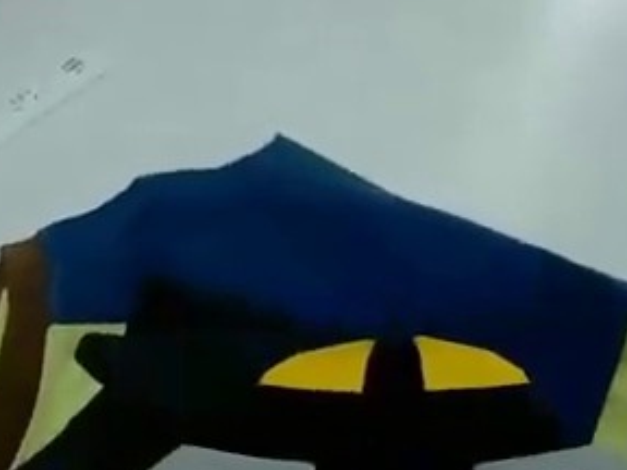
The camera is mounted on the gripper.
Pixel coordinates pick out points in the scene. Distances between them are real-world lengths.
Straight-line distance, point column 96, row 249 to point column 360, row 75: 15.3 cm.
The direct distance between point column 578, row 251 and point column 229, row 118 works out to 16.1 cm.
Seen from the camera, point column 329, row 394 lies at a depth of 8.9 cm.
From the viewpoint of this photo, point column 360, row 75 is 22.7 cm away.
